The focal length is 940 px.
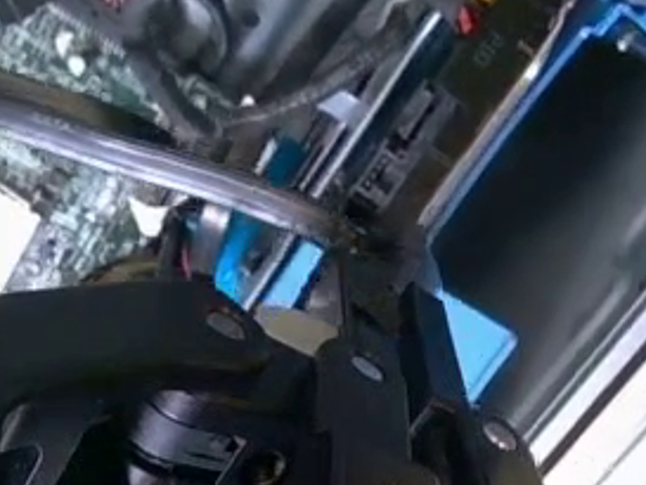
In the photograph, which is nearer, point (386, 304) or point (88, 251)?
point (386, 304)

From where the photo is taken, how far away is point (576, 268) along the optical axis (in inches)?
9.35

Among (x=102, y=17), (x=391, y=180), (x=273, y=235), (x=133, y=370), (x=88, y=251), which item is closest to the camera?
(x=133, y=370)

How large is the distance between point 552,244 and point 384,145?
8.2 cm

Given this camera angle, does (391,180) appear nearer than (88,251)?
Yes

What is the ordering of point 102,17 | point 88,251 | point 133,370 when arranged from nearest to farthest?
point 133,370 < point 102,17 < point 88,251

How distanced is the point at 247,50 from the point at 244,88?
0.041 ft

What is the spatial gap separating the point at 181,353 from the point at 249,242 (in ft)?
0.444

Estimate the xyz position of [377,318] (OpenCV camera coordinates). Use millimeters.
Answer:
(8, 11, 132)

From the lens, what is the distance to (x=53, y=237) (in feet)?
1.114

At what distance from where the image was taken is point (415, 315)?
14.4cm

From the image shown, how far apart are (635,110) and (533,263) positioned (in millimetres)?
51

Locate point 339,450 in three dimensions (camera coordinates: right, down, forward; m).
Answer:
(0.002, 0.021, 0.093)

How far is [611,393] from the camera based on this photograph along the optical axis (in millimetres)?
196

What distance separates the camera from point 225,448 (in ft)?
0.347

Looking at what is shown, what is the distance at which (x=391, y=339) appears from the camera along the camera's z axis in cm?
12.8

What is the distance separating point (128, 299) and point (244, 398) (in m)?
0.017

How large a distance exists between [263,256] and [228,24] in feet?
0.389

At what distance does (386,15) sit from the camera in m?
0.217

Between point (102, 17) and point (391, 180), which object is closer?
point (391, 180)

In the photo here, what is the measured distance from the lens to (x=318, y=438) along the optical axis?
0.097 meters

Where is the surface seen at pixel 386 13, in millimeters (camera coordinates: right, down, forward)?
(15, -51, 218)

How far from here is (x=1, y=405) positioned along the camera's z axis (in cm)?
8.0
